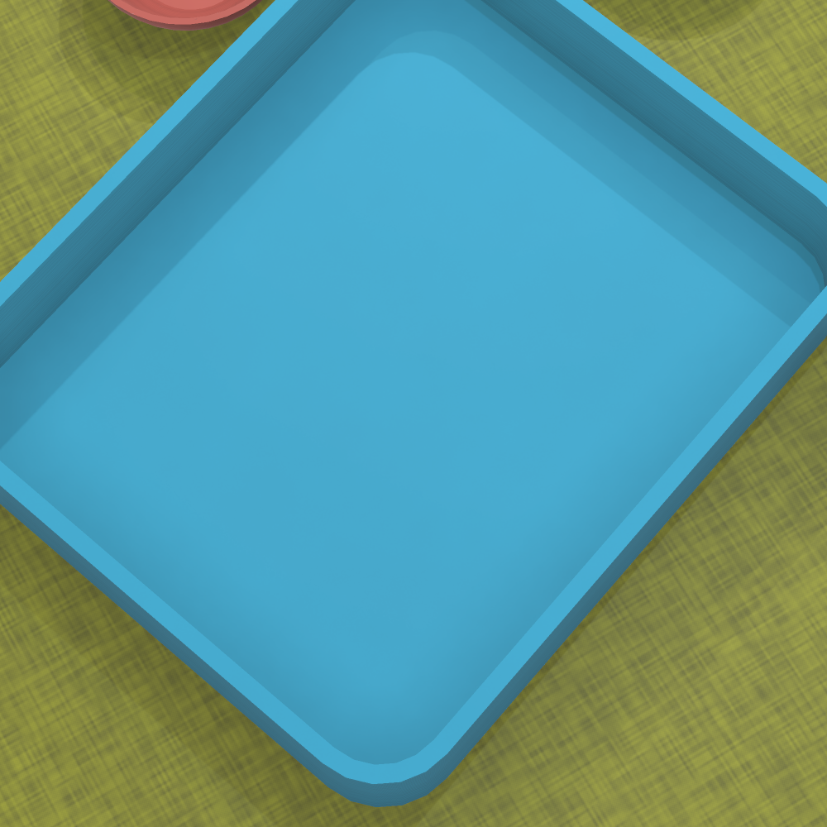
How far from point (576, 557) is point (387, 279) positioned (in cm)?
14.5

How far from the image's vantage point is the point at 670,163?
1.07 m

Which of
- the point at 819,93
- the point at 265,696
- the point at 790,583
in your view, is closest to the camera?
the point at 265,696

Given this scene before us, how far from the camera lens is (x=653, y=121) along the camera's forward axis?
3.505 ft

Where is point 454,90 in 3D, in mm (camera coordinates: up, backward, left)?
(141, -1083, -18)

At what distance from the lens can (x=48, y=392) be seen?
3.414 feet

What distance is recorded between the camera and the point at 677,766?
99.1 centimetres

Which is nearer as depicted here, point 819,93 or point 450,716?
point 450,716

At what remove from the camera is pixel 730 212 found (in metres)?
1.06

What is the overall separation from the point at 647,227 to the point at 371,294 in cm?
12.2

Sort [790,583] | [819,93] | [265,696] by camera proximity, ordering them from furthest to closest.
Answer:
[819,93], [790,583], [265,696]

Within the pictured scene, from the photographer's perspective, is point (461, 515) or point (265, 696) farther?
point (461, 515)

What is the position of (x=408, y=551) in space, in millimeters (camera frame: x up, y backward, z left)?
(-56, -1017, 2)

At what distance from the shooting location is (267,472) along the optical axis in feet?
3.38

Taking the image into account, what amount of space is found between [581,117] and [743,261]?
0.313 feet

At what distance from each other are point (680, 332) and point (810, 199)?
0.08 m

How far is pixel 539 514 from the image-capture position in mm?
1022

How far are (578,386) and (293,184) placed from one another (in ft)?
0.50

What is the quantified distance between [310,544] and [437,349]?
0.328 ft

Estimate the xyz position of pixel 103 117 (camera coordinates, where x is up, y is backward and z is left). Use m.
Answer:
(0.129, -1.084, 0.135)

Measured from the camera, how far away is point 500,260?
1.06m

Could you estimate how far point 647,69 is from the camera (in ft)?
3.39
